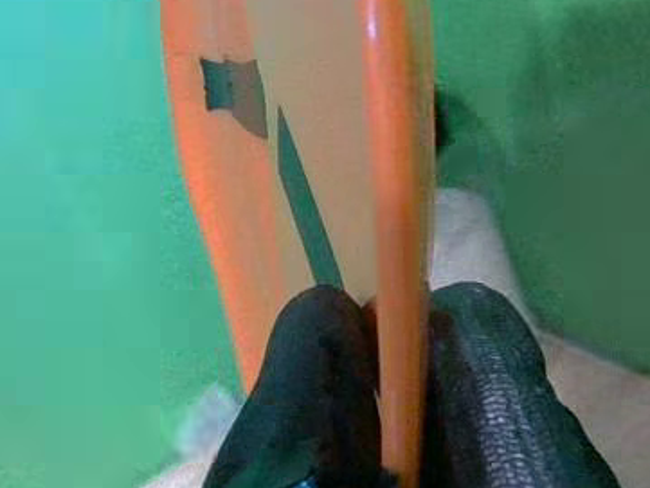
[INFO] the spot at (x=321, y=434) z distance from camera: 0.063 m.
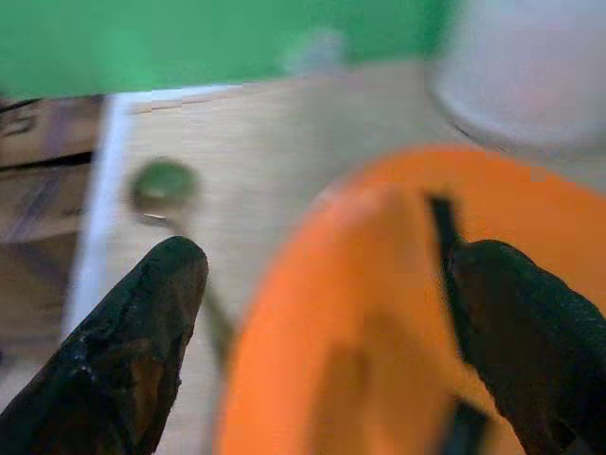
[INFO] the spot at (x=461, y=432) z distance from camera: 0.143 m.
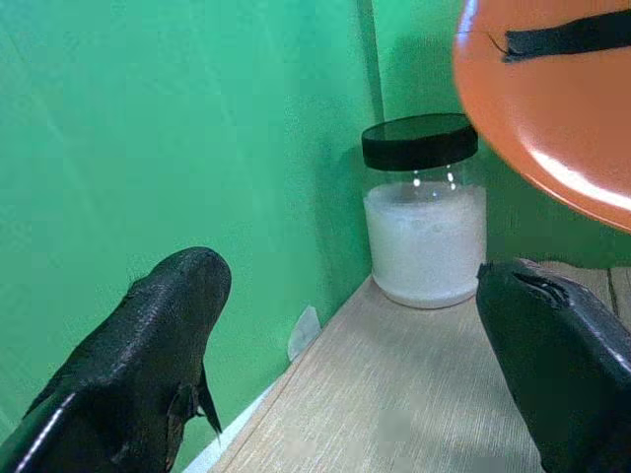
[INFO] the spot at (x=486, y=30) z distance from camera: 0.245 m.
